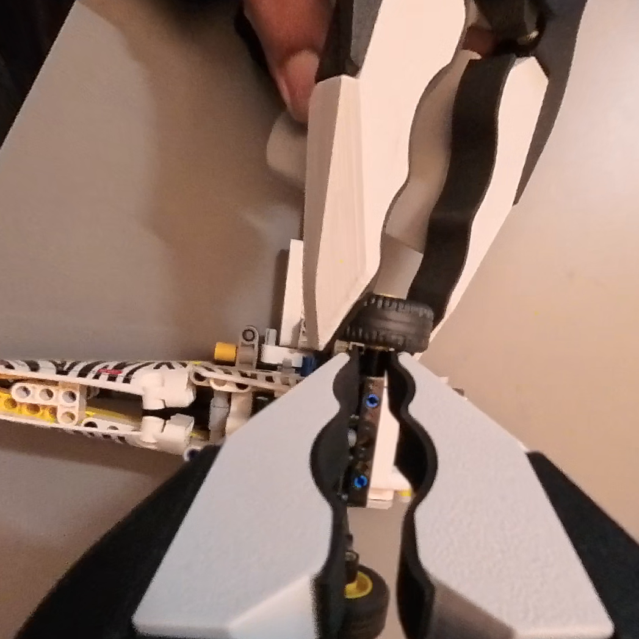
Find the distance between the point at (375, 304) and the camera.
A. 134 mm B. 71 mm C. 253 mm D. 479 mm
A
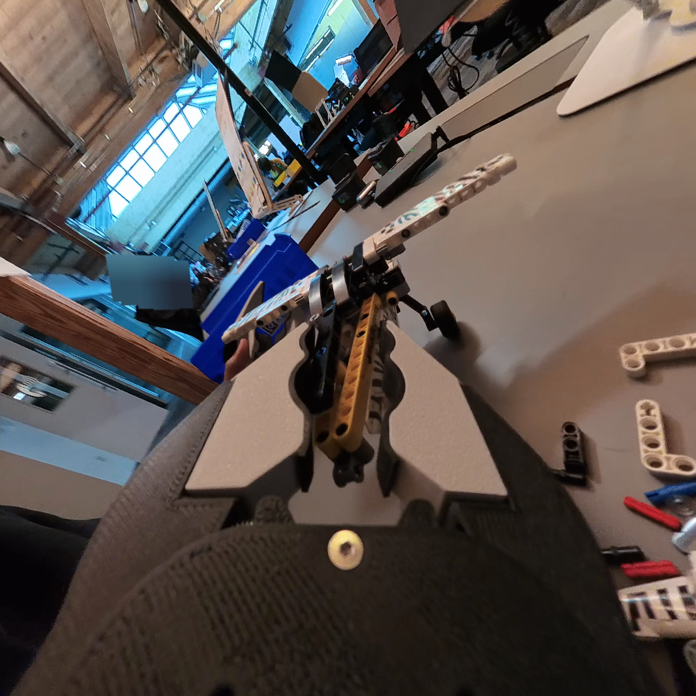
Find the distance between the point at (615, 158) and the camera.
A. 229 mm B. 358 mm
A
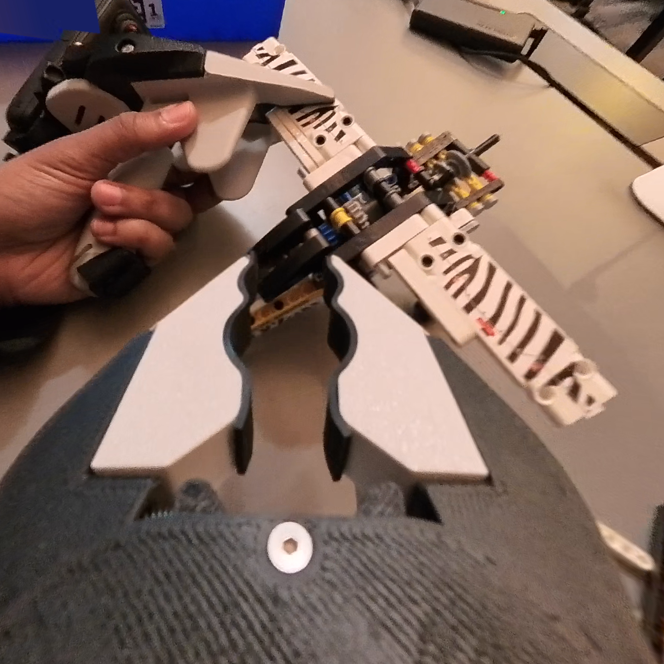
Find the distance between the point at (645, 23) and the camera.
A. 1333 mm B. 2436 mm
B
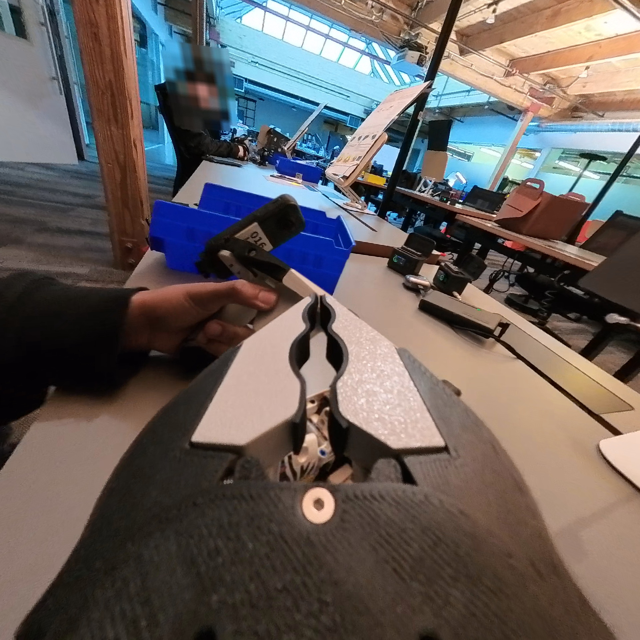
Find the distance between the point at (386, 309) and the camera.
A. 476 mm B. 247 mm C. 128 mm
A
